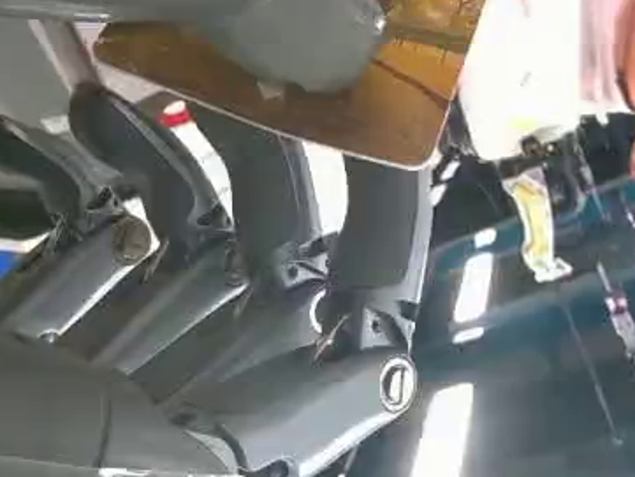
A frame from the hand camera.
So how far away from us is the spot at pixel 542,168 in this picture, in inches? 82.1 in.
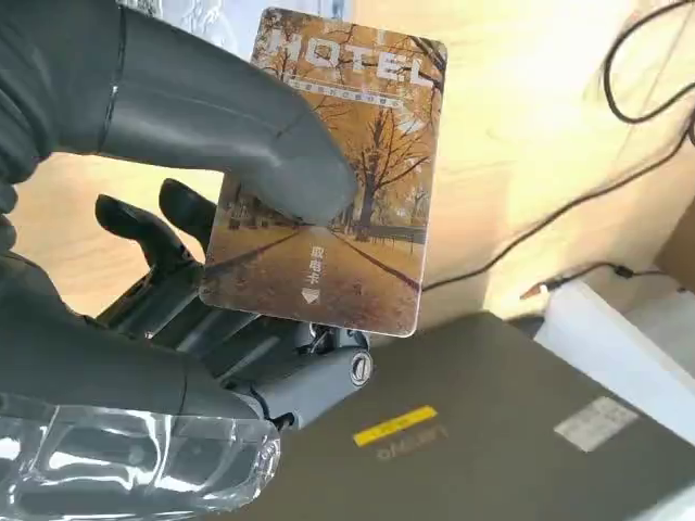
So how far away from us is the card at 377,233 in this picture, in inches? 4.8 in.
